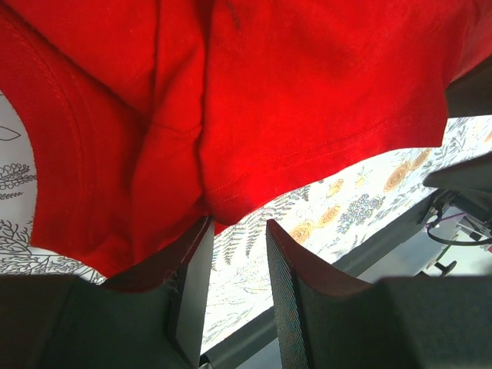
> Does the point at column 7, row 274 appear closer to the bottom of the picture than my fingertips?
Yes.
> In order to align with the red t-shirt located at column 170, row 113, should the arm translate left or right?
I'm going with left.
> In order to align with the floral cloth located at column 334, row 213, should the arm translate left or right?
I'm going with right.
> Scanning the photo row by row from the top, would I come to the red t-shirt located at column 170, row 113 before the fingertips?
Yes.
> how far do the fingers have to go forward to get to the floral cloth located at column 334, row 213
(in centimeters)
8.6cm forward.
